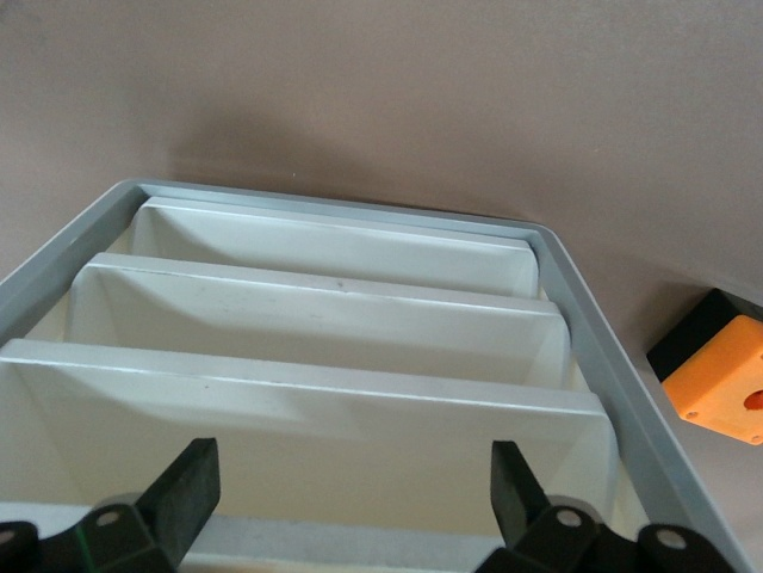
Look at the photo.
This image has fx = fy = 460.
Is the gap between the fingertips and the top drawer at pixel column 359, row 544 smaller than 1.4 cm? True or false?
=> false
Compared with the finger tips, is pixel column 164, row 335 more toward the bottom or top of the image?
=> top
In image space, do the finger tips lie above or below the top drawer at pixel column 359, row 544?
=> above
